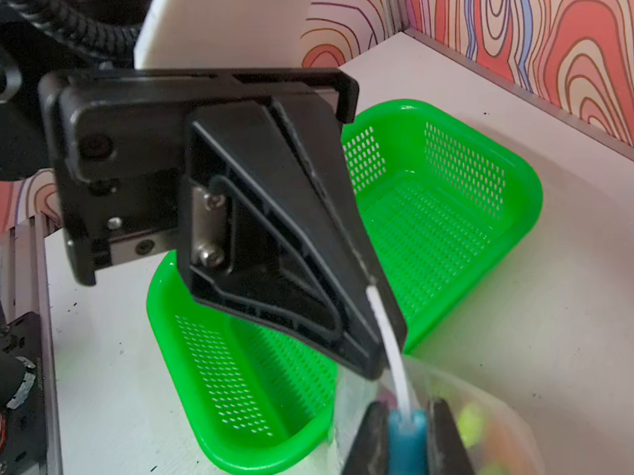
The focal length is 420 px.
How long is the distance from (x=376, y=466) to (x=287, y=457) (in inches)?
10.99

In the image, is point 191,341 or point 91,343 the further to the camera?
point 91,343

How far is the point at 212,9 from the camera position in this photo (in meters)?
0.126

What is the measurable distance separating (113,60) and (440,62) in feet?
2.262

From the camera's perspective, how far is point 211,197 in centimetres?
13.6

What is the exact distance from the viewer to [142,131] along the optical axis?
12.3 centimetres

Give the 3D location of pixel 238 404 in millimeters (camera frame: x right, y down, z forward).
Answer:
(-65, 139, 434)

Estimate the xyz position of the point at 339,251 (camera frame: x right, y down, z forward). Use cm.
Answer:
(0.6, 0.3, 11.1)

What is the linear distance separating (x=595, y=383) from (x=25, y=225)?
850 millimetres

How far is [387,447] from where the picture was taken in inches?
3.29

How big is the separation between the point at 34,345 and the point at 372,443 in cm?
64.6

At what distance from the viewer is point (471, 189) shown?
19.35 inches

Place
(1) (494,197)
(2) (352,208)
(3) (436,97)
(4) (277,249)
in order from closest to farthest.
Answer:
1. (2) (352,208)
2. (4) (277,249)
3. (1) (494,197)
4. (3) (436,97)

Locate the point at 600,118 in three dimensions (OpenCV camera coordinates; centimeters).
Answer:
(40.6, -15.8, 52.7)

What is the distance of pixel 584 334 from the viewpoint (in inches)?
15.28

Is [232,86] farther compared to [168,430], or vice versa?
[168,430]

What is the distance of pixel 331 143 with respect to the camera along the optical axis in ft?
0.435

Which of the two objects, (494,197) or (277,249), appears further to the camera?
(494,197)

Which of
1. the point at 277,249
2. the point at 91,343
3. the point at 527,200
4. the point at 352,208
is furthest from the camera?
the point at 91,343

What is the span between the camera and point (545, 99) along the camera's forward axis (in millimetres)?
602

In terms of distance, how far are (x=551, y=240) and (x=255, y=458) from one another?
359 mm

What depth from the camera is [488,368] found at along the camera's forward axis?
0.407 meters

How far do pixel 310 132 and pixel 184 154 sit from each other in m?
0.036
